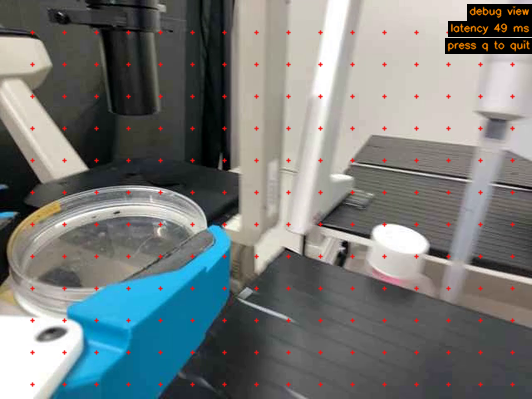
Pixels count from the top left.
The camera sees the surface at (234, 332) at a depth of 219 millimeters.
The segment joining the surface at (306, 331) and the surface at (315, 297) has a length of 35 millimeters.
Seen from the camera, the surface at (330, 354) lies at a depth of 207 millimeters.
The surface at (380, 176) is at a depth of 520 millimeters.
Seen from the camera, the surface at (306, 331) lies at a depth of 223 millimeters.
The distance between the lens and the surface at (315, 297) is 255 millimeters.
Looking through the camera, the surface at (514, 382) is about 193 millimeters away.
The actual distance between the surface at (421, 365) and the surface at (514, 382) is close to 47 millimeters.
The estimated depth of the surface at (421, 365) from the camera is 202 millimeters.
